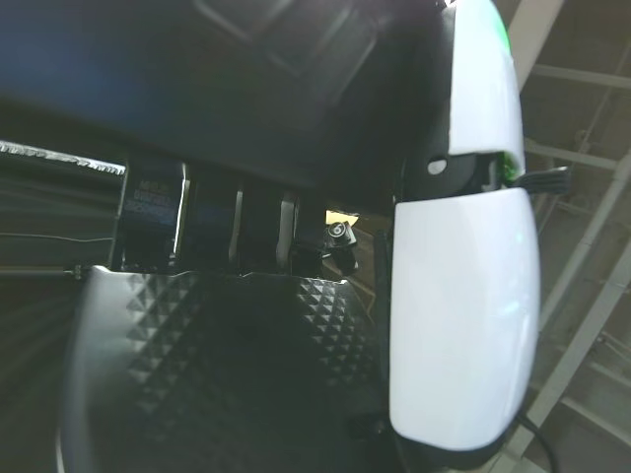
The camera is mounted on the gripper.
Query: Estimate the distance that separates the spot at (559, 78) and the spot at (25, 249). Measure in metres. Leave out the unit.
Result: 2.445
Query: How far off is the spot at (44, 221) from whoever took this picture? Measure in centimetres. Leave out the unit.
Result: 57.0
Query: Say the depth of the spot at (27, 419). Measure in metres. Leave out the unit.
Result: 0.386
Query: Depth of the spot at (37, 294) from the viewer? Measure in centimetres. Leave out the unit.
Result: 48.0
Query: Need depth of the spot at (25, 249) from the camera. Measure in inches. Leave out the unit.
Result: 19.9
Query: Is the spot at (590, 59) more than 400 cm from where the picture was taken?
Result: no
